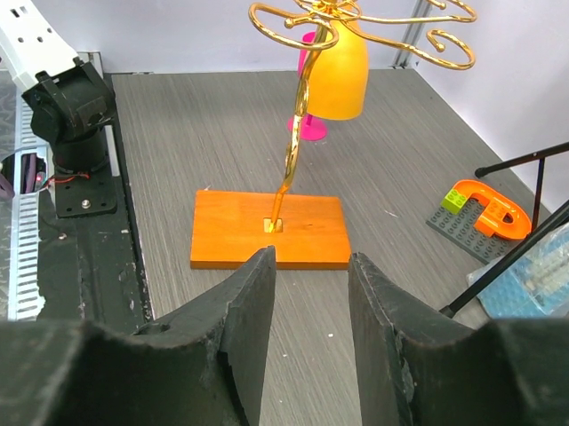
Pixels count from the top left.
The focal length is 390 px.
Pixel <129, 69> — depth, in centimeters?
81.5 centimeters from the camera.

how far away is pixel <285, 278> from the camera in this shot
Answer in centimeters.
50.7 centimeters or so.

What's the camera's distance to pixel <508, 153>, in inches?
Roughly 30.6 inches.

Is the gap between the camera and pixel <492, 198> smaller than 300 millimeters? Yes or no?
No

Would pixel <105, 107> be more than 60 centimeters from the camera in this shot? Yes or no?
No

